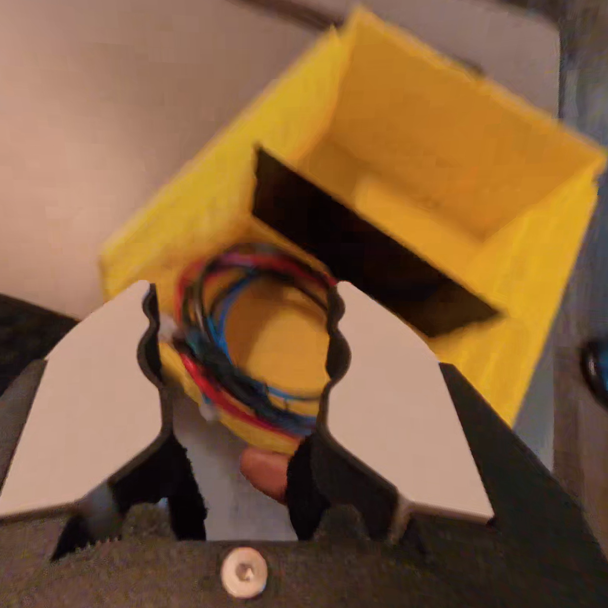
1. Let me know the depth of the spot at (60, 306). (Unit: centimetres) Number only.
25.8
2. How far away does the spot at (443, 156) sit from the point where this was shot? (Unit: centimetres) Number only.
35.7
3. If I'm looking through this camera, how far away is the spot at (242, 104)? (Unit: centimetres) Number only.
38.2
4. The spot at (385, 176) is how far from the camera? (Unit: centimetres) Number only.
39.3
